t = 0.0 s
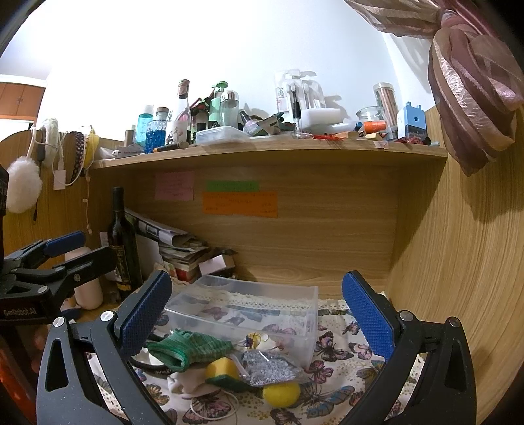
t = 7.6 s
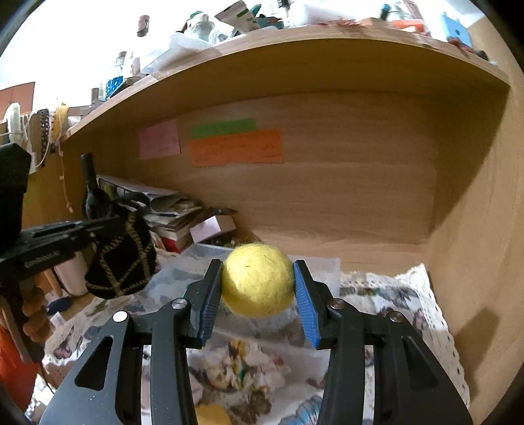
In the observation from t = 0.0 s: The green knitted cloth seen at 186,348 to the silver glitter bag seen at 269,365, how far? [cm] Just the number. 10.7
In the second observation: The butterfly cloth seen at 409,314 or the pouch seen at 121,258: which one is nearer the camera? pouch
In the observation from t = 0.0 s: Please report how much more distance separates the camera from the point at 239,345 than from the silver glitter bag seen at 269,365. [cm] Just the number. 4.4
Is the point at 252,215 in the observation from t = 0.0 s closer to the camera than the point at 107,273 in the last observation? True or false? false
